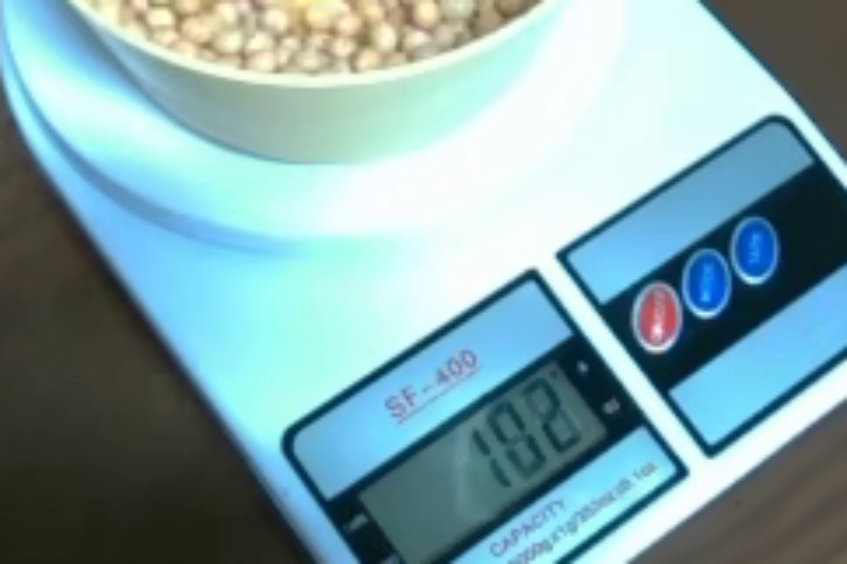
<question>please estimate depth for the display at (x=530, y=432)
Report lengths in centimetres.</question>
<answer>Approximately 23.9 centimetres.</answer>
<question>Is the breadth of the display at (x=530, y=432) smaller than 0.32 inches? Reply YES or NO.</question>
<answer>NO</answer>
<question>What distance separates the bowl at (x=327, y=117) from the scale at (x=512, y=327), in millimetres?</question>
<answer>Around 60 millimetres, point to point.</answer>
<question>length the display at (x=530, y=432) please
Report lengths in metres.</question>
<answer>Best guess, 0.050 metres.</answer>
